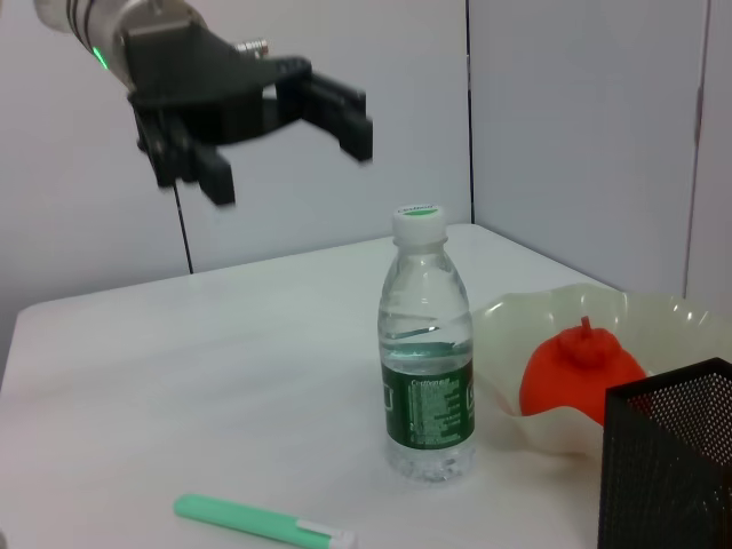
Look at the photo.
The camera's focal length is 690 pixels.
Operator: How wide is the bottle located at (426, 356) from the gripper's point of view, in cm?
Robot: 5.8 centimetres or so.
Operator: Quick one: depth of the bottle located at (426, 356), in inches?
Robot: The depth is 16.4 inches.
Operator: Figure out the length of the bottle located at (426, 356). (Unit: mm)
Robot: 176 millimetres or so.
